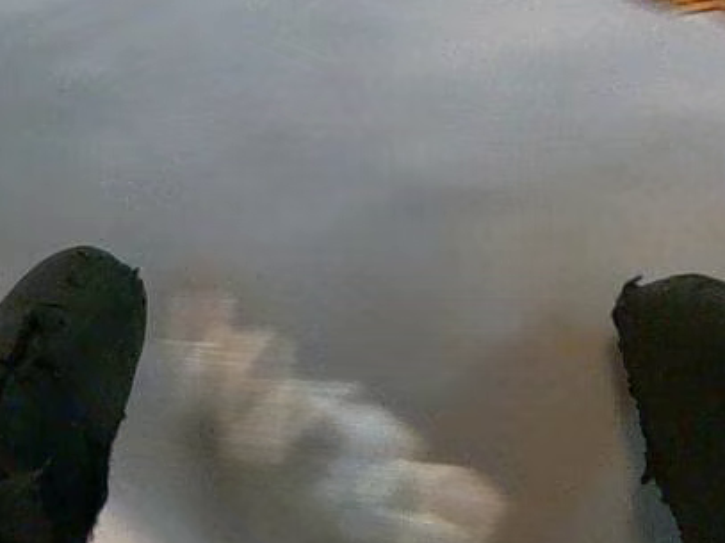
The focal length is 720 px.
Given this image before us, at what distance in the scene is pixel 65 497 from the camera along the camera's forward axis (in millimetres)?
70

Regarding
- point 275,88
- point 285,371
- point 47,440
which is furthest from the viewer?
point 275,88

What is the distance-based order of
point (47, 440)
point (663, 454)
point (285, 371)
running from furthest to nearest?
point (285, 371) > point (663, 454) > point (47, 440)

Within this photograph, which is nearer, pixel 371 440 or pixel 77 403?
pixel 77 403

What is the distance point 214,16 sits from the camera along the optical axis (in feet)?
0.530

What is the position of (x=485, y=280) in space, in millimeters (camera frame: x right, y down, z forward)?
(19, 1, 114)

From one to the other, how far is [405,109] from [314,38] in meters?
0.032

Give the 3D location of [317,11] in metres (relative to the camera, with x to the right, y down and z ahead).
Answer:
(-0.010, -0.058, 0.158)

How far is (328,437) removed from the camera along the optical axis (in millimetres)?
112

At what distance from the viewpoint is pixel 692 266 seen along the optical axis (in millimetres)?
108

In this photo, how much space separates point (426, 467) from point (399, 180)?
4.8 centimetres

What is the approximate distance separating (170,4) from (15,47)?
0.041 m

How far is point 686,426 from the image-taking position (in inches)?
3.45

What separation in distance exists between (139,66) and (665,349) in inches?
4.80

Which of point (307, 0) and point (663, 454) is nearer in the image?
point (663, 454)

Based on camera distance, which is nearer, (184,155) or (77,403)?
(77,403)

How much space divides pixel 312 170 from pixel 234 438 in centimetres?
4.9

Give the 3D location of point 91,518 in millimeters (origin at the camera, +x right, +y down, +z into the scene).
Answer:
(-28, 26, 75)

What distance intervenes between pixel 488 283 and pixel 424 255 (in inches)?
0.45

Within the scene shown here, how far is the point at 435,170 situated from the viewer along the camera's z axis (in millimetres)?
125

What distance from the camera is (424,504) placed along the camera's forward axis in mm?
105

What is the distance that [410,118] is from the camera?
0.133 m

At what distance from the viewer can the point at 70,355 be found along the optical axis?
74mm
